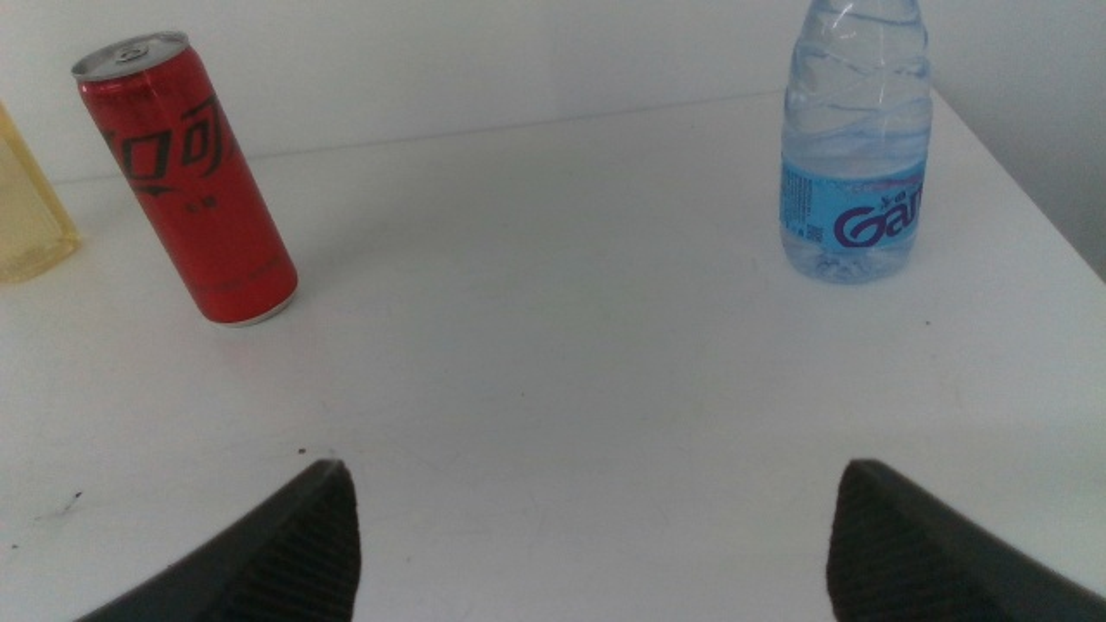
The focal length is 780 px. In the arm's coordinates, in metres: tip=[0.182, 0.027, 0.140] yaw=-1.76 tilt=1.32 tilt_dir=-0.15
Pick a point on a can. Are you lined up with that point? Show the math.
Can: at (187, 182)
Where the gripper would land if lowered vertically: below the image
Gap right in the image ≈ -0.194 m
Gap up in the image ≈ 0.269 m
Image right, in the arm's axes = (cos(yaw), sin(yaw)) = (cos(-1.76), sin(-1.76)) = (-0.188, -0.982)
Image up, in the arm's axes = (-sin(yaw), cos(yaw)) = (0.982, -0.188)
Move = gap right × image right + gap up × image up = -0.194 × (-0.188, -0.982) + 0.269 × (0.982, -0.188) = (0.301, 0.140) m
Target = tip + move = (0.182, 0.027) + (0.301, 0.140) = (0.483, 0.167) m
Length of the move = √(0.301² + 0.140²) = 0.332 m
Lined up (within 0.02 m)? 0.332 ≥ 0.02, so no
